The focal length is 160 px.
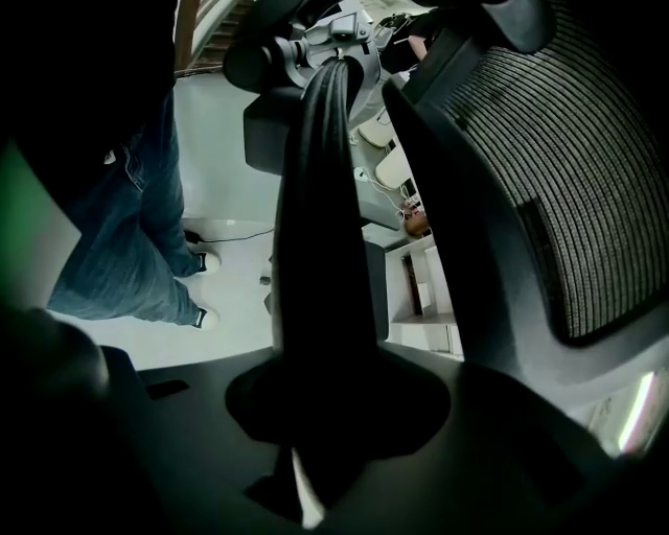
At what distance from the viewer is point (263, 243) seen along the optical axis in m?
1.034

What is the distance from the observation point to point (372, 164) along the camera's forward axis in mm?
1489

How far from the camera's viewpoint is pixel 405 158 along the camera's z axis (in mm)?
1145

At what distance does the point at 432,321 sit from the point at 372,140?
199.5cm

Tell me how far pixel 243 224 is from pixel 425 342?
1603mm

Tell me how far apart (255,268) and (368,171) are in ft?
4.372

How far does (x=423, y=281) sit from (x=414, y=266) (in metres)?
0.162

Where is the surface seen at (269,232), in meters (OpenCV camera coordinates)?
(-0.483, -0.223, 1.068)

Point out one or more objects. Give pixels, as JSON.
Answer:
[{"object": "mesh backrest", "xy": [564, 156]}]

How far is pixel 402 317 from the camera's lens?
143.2 centimetres

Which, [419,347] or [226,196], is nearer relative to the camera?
[226,196]

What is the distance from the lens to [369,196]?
50.58 inches

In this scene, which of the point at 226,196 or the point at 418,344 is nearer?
the point at 226,196

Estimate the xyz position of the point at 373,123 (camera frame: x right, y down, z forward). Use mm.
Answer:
(410, -1551, 1388)

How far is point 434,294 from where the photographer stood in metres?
1.302

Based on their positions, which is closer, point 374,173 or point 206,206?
point 206,206

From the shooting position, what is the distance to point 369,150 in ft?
5.128

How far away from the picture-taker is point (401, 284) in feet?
5.032
